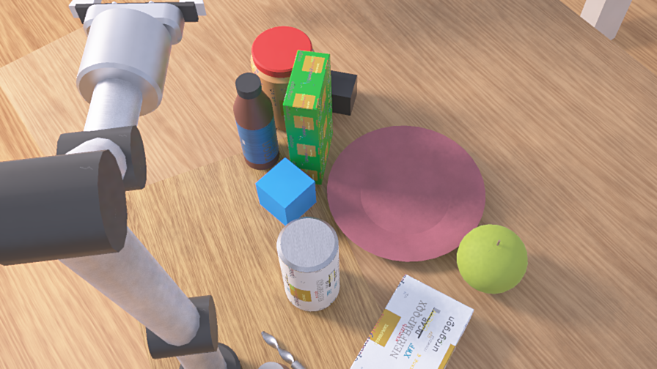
Depth comparison between the can @ x=309, y=263 and the bottle @ x=255, y=123: which is farther? Answer in a sentence.
Depth comparison of the can @ x=309, y=263 and the bottle @ x=255, y=123: the farther is the bottle.
Distance from the bottle @ x=255, y=123 to the box @ x=309, y=113? (in millimetres) Answer in a sentence.
The Euclidean distance from the box @ x=309, y=113 to the bottle @ x=255, y=123 measures 88 mm.
Tell me: point x=86, y=351 or the box @ x=309, y=113, which is nearer the camera? Answer in a sentence.
From the camera's viewpoint, the closer of point x=86, y=351 and the box @ x=309, y=113 is the box @ x=309, y=113.
please estimate depth for the block @ x=286, y=192
(in millimetres) Answer in a sentence.
The camera sees the block @ x=286, y=192 at a depth of 864 mm.
Any idea how far point x=417, y=341 is from the can @ x=309, y=263? (in millimetres) Answer in a sentence.
Measured in 3D, the distance from point x=417, y=341 to the can @ x=309, y=263 is 155 mm.
Which is at less depth: point x=486, y=56 or point x=417, y=341? Answer in a sentence.
Looking at point x=486, y=56 and point x=417, y=341, what sits nearer the lens is point x=417, y=341.
Length of the straight line joining point x=486, y=56 and the block @ x=286, y=192? (in millimetres) Answer in a sentence.
The real-world distance between point x=486, y=56 and the block @ x=286, y=192 is approximately 386 mm.
